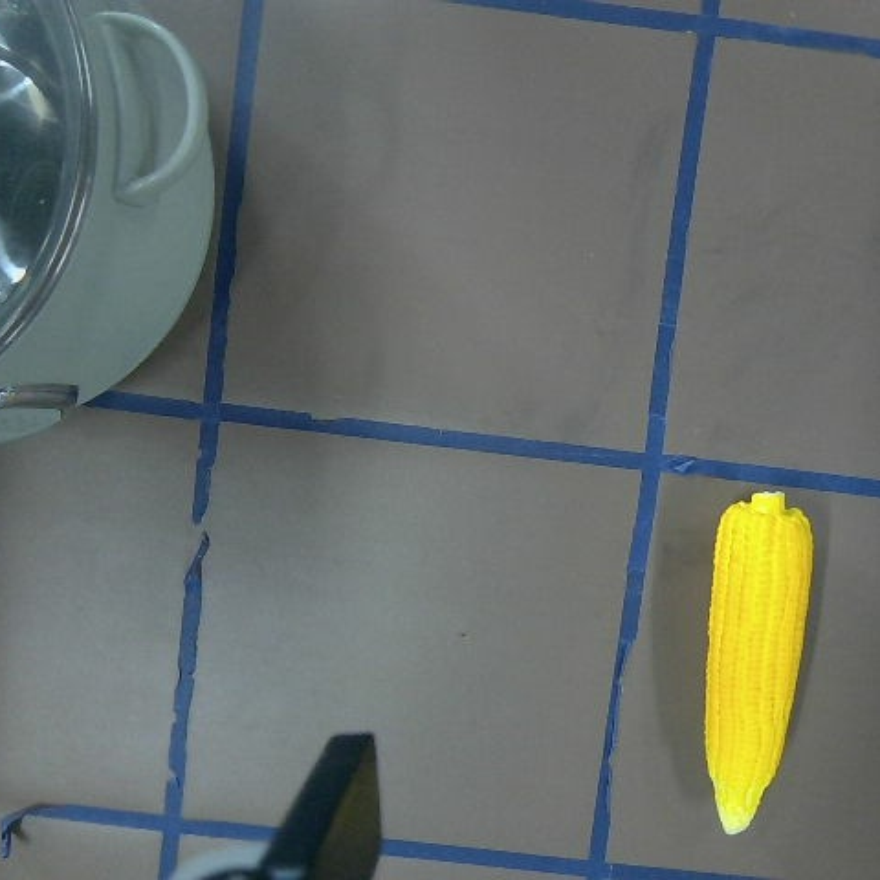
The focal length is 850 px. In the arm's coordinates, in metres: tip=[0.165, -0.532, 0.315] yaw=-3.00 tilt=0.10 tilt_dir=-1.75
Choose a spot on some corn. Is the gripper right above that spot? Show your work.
Corn: at (761, 662)
Spot straight below the gripper: (578, 541)
Error right in the image: about 0.093 m
Error up in the image: about -0.060 m
Image right, in the arm's axes = (cos(yaw), sin(yaw)) = (cos(-3.00), sin(-3.00)) = (-0.990, -0.141)
Image up, in the arm's axes = (-sin(yaw), cos(yaw)) = (0.141, -0.990)
Move = error right * image right + error up * image up = 0.093 * (-0.990, -0.141) + (-0.060) * (0.141, -0.990) = (-0.101, 0.046) m
New position = tip + move = (0.165, -0.532) + (-0.101, 0.046) = (0.064, -0.486) m
Length of the move = sqrt((-0.101)^2 + 0.046^2) = 0.111 m
Lined up (within 0.02 m)? 0.111 >= 0.02, so no
